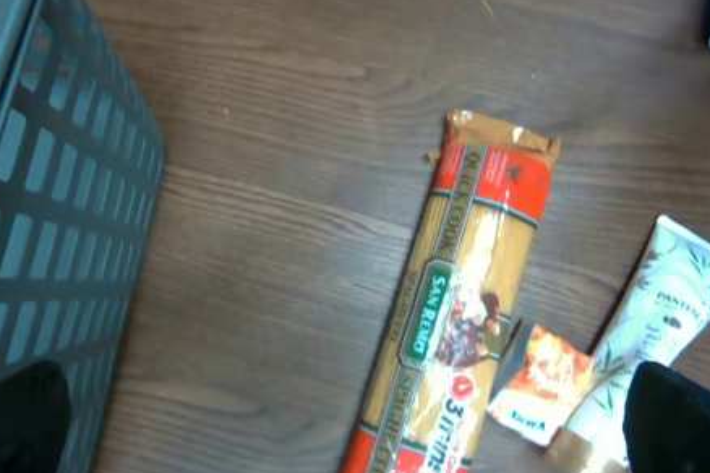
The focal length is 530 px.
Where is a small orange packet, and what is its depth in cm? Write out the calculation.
Location: (543, 376)
Opposite edges: (512, 430), (563, 340)
Size in the image = sqrt((563 - 512)**2 + (430 - 340)**2) = 103 px
Physical size ~ 7.4 cm
Distance = focal length * physical size / size in the image = 530 * 7.4 / 103 = 38.1 cm
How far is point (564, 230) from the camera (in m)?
0.42
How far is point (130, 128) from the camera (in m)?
0.33
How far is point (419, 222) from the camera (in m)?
0.42
